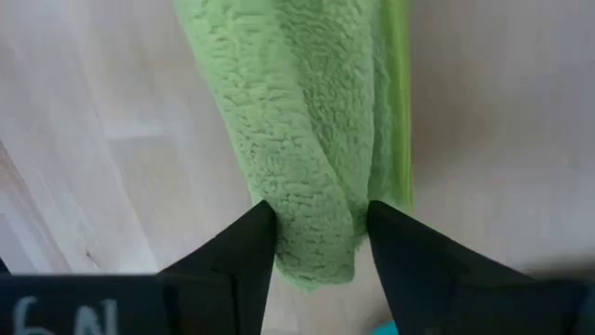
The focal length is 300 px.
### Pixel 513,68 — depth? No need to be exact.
It's 4 inches away.

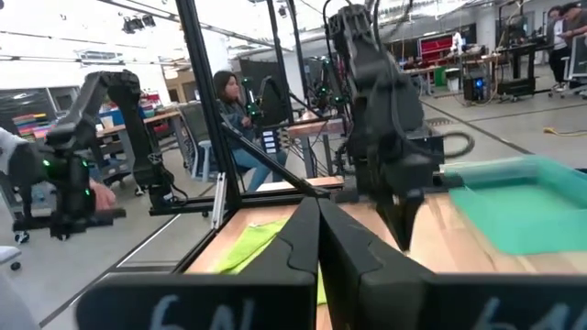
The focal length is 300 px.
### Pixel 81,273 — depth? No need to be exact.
It's 97 inches away.

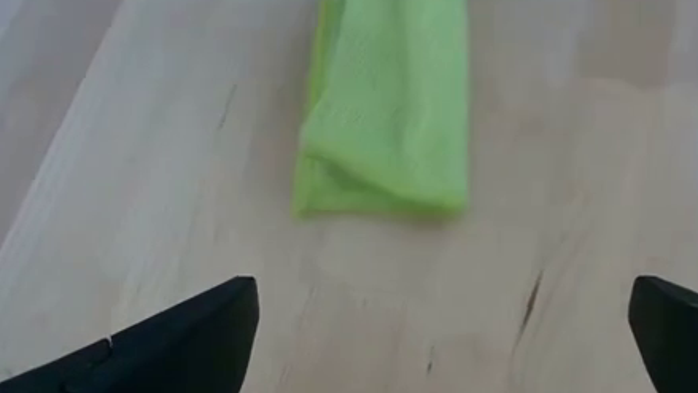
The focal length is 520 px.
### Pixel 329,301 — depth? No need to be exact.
It's 9 inches away.

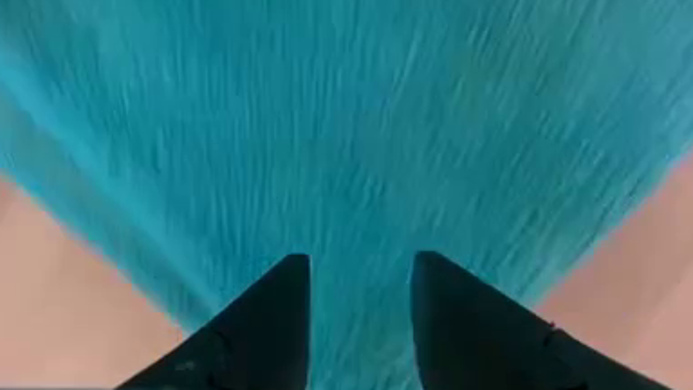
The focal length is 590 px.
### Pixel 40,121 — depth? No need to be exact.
It's 5 inches away.

